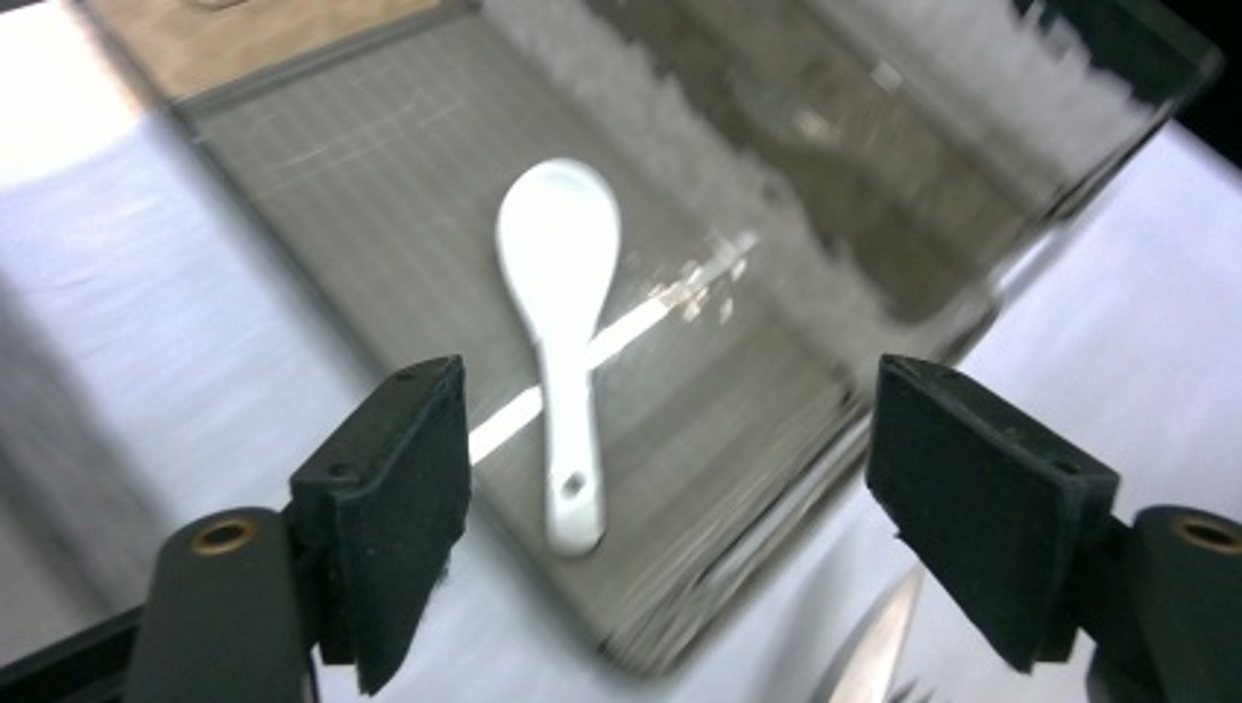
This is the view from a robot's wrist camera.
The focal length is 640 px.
Along whichever side is longest, how long is the handle? Answer in cm.
=> 6.9
How wide is the handle where the fingers would close on it? Answer in cm.
=> 1.5
Range to the handle? Answer in cm.
=> 20.3
